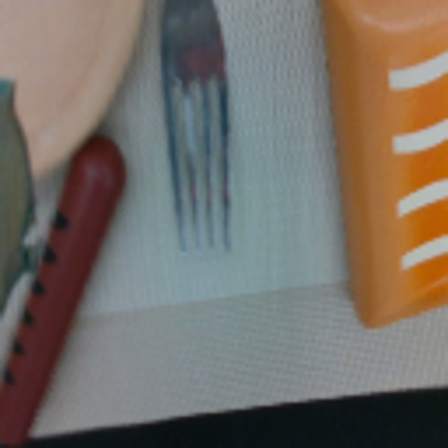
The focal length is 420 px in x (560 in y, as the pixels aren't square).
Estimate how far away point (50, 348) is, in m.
0.194
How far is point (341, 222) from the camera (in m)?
0.190
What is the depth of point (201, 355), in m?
0.204
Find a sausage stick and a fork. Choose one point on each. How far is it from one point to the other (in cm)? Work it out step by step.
Sausage stick: at (54, 281), depth: about 18.3 cm
Fork: at (194, 124), depth: about 17.7 cm
Difference in the image plane: about 7.8 cm
Depth difference = 18.3 - 17.7 = 0.6 cm
Total distance = sqrt(difference in the image plane^2 + depth difference^2) = sqrt(7.8^2 + 0.6^2) = 7.8 cm
